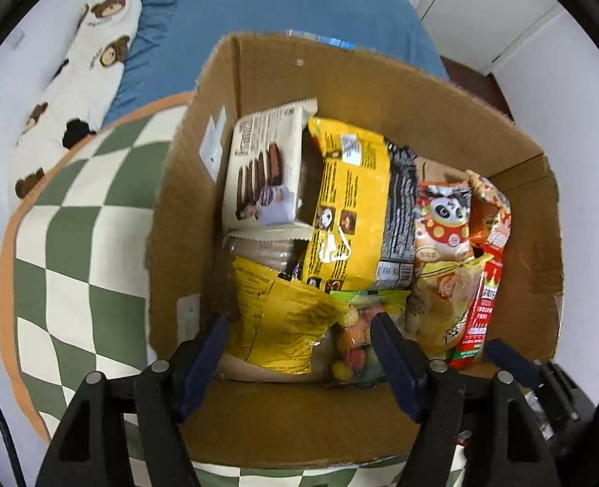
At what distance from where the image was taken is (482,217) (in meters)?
0.20

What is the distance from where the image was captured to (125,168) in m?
0.19

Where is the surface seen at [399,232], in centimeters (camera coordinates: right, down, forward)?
(7.9, -0.9, 18.7)

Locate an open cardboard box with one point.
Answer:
(190, 200)

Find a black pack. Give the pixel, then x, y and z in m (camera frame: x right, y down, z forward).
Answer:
(401, 208), at (0.081, -0.028, 0.187)

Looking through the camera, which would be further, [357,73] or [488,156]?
[488,156]

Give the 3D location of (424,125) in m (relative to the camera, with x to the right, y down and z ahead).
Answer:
(0.113, -0.107, 0.187)

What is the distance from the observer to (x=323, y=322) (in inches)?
6.26

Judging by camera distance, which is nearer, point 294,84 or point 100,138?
point 294,84

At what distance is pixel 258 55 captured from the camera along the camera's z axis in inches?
5.22

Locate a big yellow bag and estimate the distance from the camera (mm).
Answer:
(348, 205), 175 mm

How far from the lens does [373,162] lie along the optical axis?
0.18 m

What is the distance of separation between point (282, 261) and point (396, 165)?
124 millimetres

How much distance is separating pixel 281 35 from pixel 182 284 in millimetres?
164

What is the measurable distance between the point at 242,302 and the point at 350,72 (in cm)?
17.4

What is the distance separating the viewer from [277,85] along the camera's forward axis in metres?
0.16

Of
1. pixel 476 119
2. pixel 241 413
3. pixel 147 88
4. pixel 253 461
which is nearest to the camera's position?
pixel 253 461

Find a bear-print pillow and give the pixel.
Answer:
[93,66]

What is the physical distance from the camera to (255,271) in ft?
0.53

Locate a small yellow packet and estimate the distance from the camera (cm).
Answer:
[280, 318], 14.7 cm

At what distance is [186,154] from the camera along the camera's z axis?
0.381ft

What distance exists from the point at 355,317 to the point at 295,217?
9.0 centimetres

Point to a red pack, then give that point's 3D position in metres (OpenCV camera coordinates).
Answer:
(484, 310), at (0.196, 0.070, 0.205)
